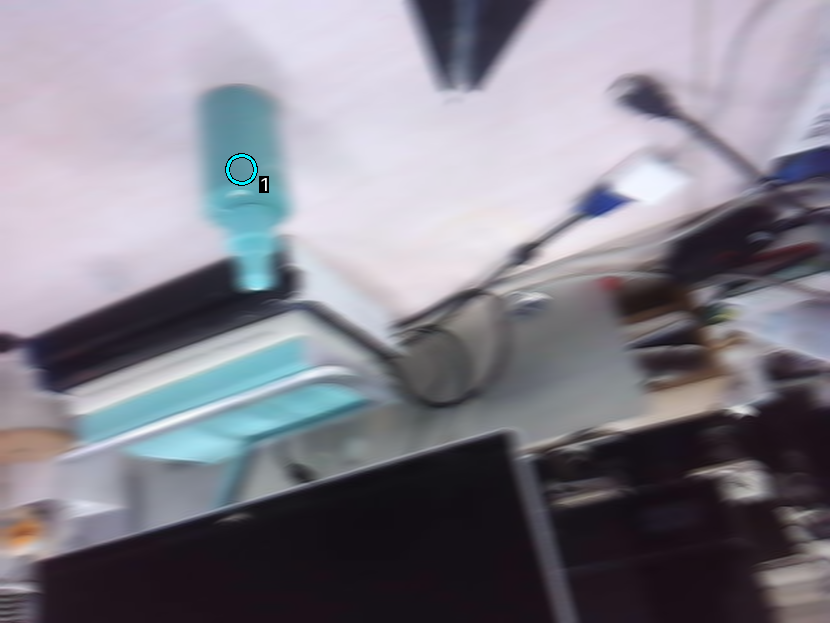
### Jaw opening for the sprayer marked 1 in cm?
about 4.3 cm

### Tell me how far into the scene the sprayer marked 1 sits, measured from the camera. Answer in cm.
about 30.9 cm

